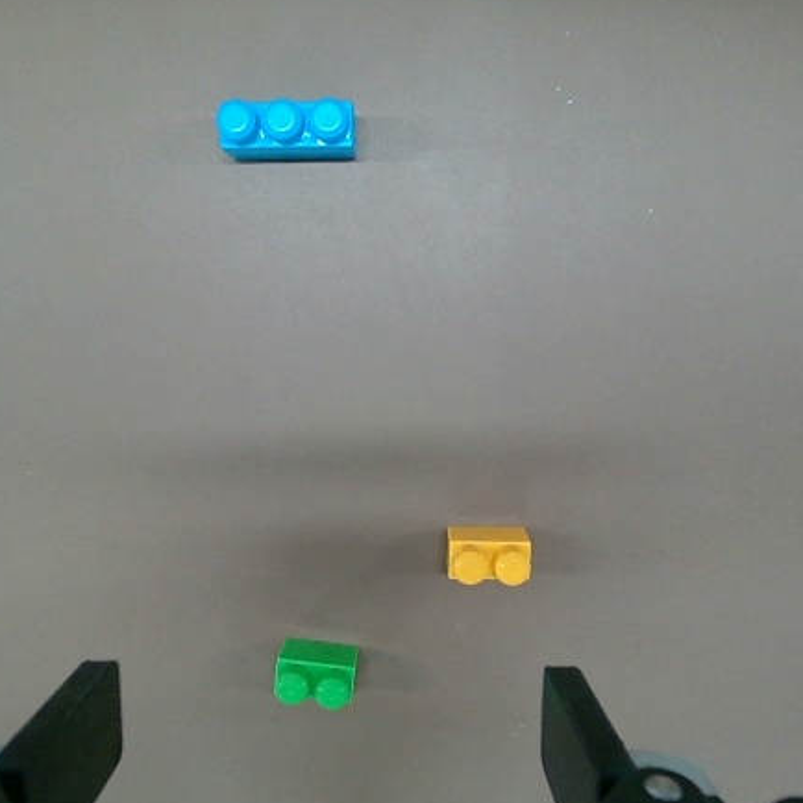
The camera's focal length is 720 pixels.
Query: In the image, to move the block at pixel column 282, row 128 to the green brick at pixel column 313, row 668, is the direction down or up?
Result: down
Query: In the frame, are the jaws right or left of the green brick at pixel column 313, row 668?
Result: right
Query: As seen in the picture, which way should the gripper move horizontally to close the gap between itself and the block at pixel column 282, row 128?
Result: left
